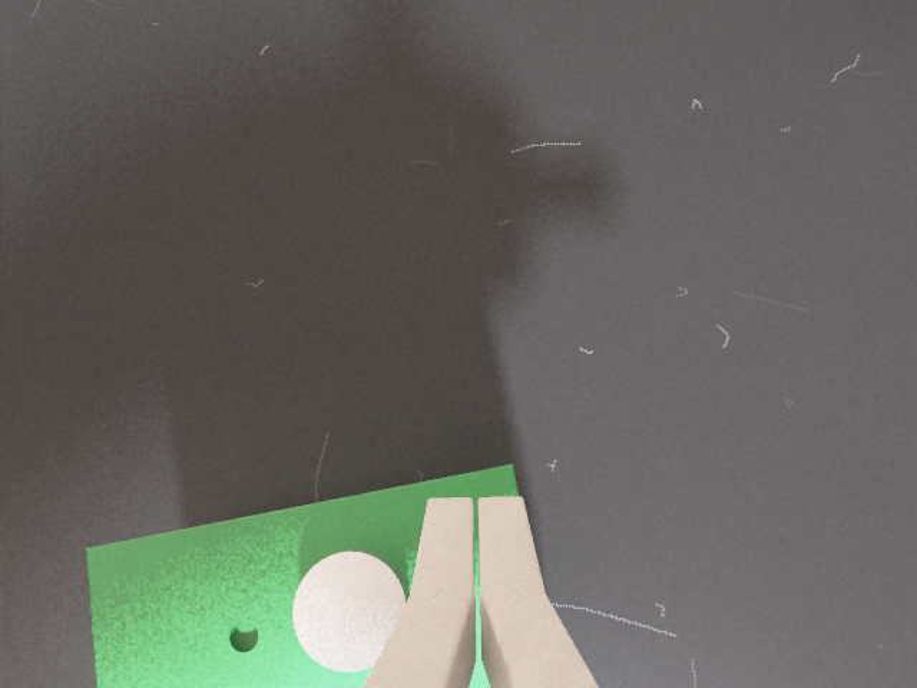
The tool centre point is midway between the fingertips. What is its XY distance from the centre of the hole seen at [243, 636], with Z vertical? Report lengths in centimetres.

6 cm

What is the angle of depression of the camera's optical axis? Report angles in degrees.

77°

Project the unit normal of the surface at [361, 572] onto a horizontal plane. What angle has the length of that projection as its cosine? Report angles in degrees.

90°

